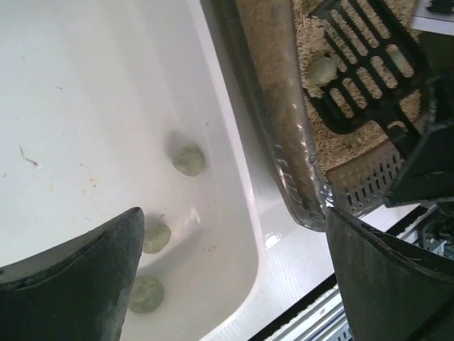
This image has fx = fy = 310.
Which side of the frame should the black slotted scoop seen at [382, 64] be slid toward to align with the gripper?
left
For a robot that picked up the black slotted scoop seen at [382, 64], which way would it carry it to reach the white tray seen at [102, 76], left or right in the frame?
left
